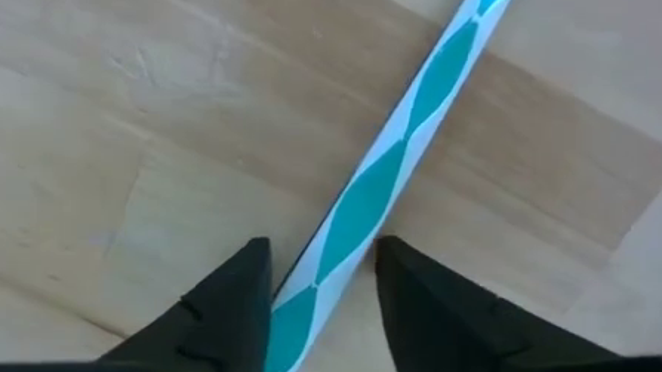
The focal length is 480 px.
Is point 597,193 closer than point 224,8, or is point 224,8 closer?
point 224,8

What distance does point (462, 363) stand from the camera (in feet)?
0.228

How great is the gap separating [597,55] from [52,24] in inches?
4.08

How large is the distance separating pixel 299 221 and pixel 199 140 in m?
0.027

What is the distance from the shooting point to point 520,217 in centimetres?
10.8

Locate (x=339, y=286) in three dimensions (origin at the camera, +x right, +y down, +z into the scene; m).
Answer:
(0.002, 0.023, 0.108)

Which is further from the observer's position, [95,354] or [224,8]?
[95,354]

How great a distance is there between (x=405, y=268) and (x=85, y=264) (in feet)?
0.226

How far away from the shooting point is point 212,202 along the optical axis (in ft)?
0.326

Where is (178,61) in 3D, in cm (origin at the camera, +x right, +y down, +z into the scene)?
(-2.9, -2.4, 8.9)

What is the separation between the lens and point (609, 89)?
0.328 ft

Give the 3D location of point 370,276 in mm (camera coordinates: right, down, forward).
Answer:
(9, 20, 110)

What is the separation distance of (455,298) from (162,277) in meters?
0.063

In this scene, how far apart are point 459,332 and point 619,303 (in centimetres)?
7.0

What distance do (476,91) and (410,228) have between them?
1.24 inches

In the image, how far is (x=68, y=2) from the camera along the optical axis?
0.083m

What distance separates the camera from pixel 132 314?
10.7 cm

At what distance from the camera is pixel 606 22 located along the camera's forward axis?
95 millimetres

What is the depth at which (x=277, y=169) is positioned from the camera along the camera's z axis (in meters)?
0.099

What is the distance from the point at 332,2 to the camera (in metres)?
0.088
